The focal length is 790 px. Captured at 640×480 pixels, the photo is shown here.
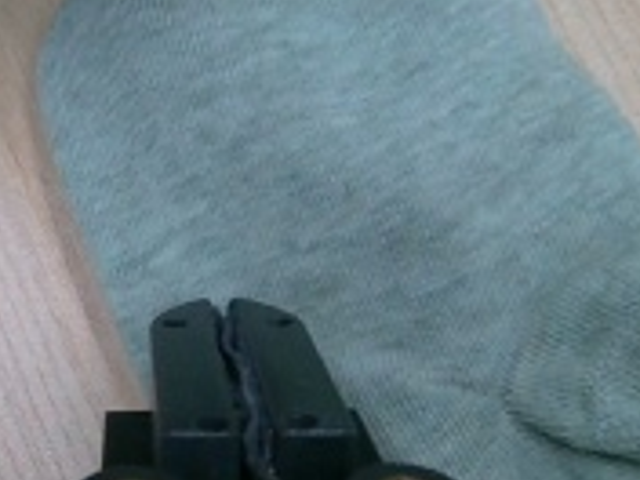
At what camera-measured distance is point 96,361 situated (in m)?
0.114

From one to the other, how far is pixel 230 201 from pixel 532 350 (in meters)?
0.048

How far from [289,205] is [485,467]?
0.151ft

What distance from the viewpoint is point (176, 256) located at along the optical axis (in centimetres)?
11.8

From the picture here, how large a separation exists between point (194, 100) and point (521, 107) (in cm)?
4.9

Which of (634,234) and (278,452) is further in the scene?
(634,234)

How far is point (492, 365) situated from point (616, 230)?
26 mm

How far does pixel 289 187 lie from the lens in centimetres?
12.1

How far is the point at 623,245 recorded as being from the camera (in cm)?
12.1

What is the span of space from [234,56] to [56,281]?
0.045 metres

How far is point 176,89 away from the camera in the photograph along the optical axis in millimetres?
123

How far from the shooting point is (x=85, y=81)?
0.411 ft

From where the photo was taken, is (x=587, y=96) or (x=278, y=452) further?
(x=587, y=96)

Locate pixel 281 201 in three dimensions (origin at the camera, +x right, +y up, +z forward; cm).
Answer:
(-0.6, 0.6, 12.1)

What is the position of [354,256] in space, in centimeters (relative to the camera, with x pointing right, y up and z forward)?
(0.4, -0.3, 12.0)

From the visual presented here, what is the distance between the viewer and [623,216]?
0.123 meters

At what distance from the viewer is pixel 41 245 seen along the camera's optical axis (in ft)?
0.391

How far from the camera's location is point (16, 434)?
0.110 meters

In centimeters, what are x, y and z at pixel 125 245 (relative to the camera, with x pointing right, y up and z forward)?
(-3.0, -0.1, 11.8)

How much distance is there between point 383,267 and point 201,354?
4.5cm

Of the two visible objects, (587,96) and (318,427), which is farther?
(587,96)
